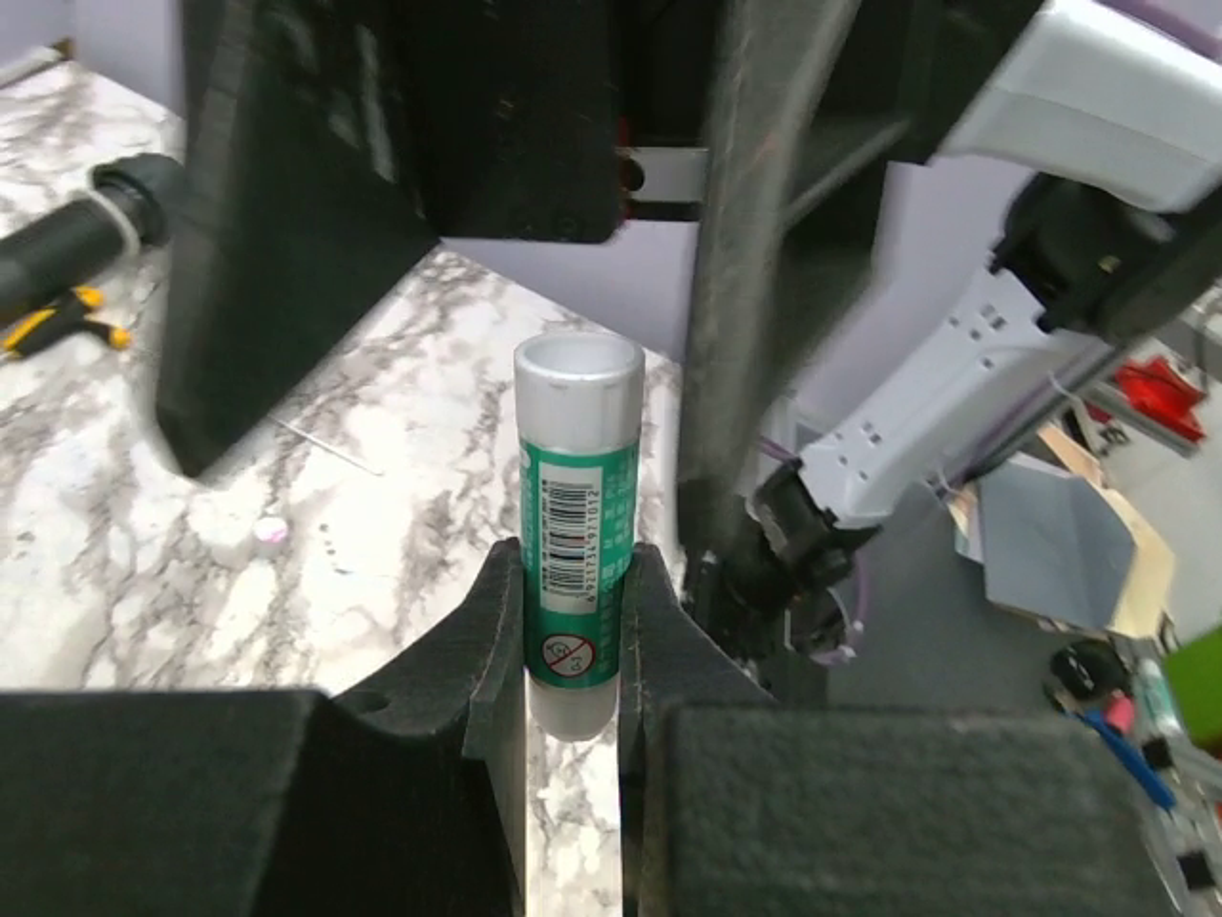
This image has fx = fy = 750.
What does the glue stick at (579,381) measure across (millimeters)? 18 mm
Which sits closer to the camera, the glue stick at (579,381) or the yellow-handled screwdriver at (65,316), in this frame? the glue stick
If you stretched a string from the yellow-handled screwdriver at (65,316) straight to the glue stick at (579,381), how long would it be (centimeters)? 57.6 cm
